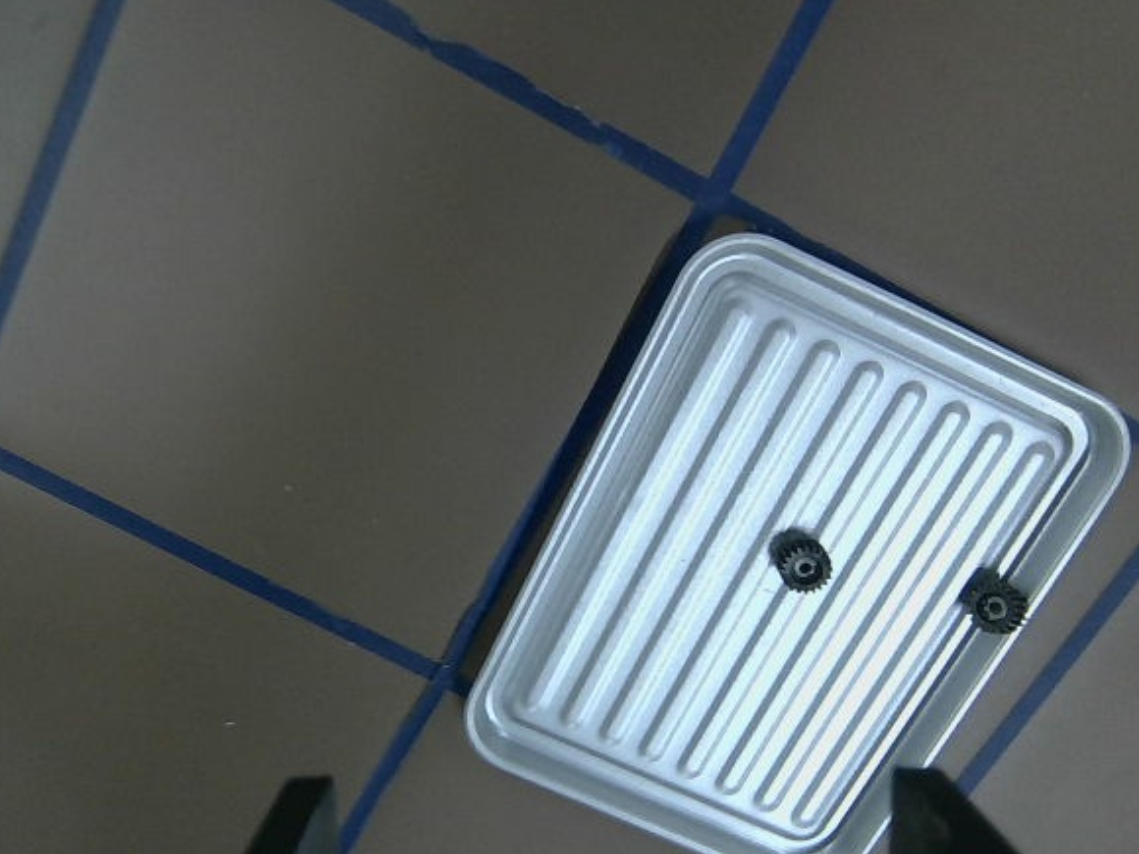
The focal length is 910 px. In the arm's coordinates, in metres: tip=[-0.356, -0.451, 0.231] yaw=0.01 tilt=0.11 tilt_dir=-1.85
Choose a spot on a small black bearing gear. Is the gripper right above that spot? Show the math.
Small black bearing gear: at (804, 564)
Where the gripper would land: (586, 481)
Error right in the picture ≈ 0.094 m
Error up in the picture ≈ -0.038 m
Picture right, in the arm's axes = (cos(yaw), sin(yaw)) = (cos(0.01), sin(0.01)) = (1.000, 0.010)
Picture up, in the arm's axes = (-sin(yaw), cos(yaw)) = (-0.010, 1.000)
Move = error right · picture right + error up · picture up = 0.094 · (1.000, 0.010) + (-0.038) · (-0.010, 1.000) = (0.094, -0.037) m
Target = tip + move = (-0.356, -0.451) + (0.094, -0.037) = (-0.262, -0.488) m
Distance to move = √(0.094² + (-0.037)²) = 0.101 m
Lined up (within 0.02 m)? 0.101 ≥ 0.02, so no
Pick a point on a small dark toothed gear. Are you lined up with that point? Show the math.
Small dark toothed gear: at (996, 603)
Where the gripper would land: (586, 481)
Error right in the picture ≈ 0.173 m
Error up in the picture ≈ -0.055 m
Picture right, in the arm's axes = (cos(yaw), sin(yaw)) = (cos(0.01), sin(0.01)) = (1.000, 0.010)
Picture up, in the arm's axes = (-sin(yaw), cos(yaw)) = (-0.010, 1.000)
Move = error right · picture right + error up · picture up = 0.173 · (1.000, 0.010) + (-0.055) · (-0.010, 1.000) = (0.174, -0.053) m
Target = tip + move = (-0.356, -0.451) + (0.174, -0.053) = (-0.182, -0.504) m
Distance to move = √(0.174² + (-0.053)²) = 0.182 m
Lined up (within 0.02 m)? 0.182 ≥ 0.02, so no
